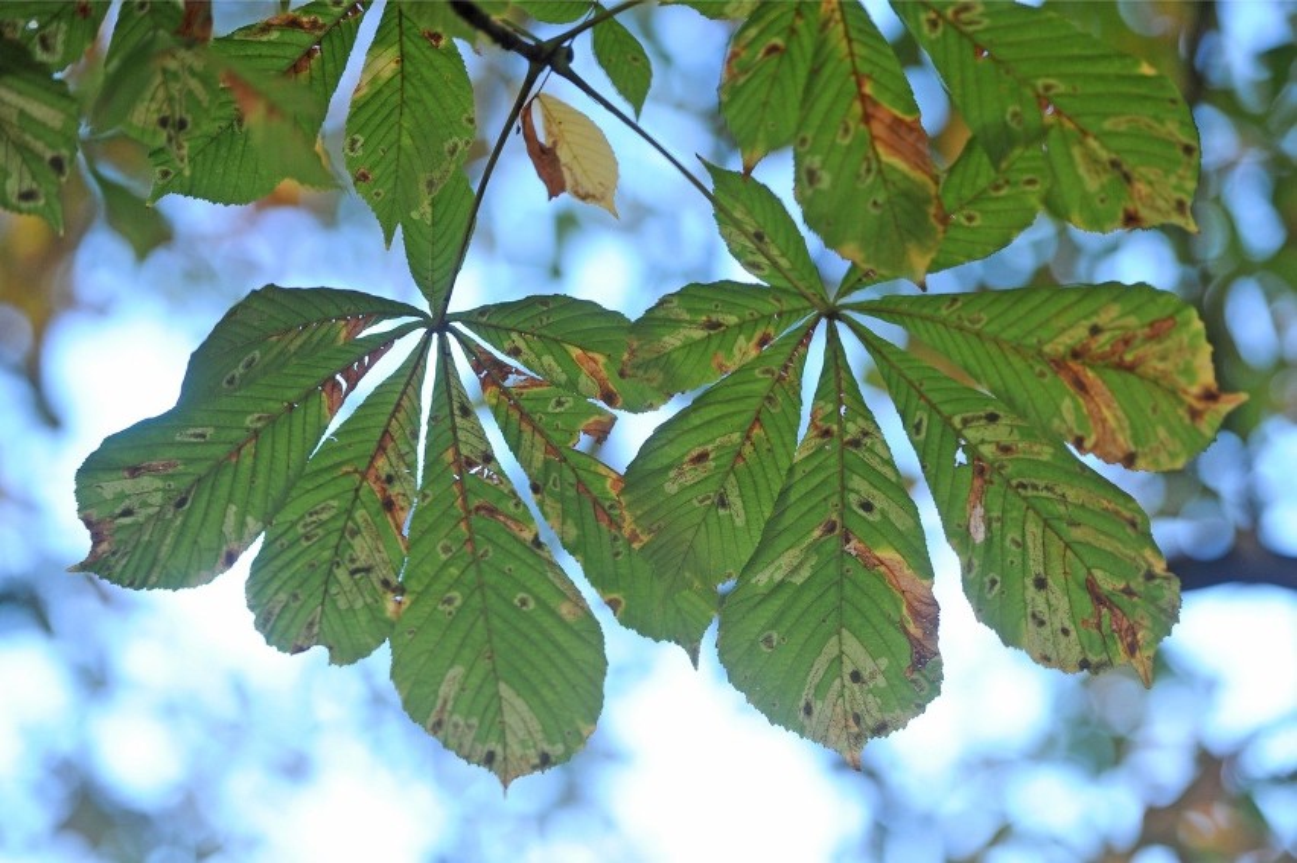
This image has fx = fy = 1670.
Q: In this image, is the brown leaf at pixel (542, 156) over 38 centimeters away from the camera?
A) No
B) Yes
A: B)
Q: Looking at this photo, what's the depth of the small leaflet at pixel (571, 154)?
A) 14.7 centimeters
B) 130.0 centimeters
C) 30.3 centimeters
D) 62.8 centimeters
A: D)
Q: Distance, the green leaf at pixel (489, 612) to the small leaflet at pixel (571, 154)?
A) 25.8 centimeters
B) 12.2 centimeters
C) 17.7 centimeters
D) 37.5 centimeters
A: C)
